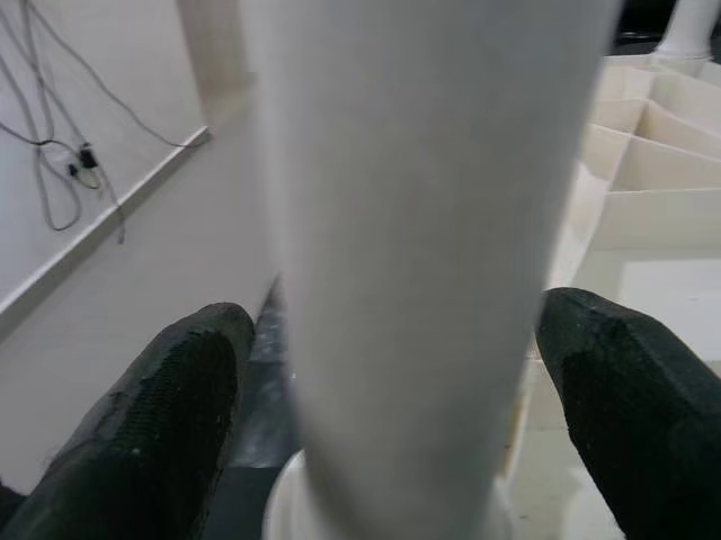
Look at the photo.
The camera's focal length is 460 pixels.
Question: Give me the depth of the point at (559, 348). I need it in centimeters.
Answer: 8.5 centimeters.

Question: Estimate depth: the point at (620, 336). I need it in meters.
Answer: 0.072 meters.

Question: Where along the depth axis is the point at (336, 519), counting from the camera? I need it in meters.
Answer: 0.072 meters.

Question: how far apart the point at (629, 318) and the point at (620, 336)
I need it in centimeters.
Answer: 0.3 centimeters.

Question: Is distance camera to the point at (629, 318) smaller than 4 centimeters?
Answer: No.

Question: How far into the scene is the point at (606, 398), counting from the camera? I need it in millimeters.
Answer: 71 millimeters.

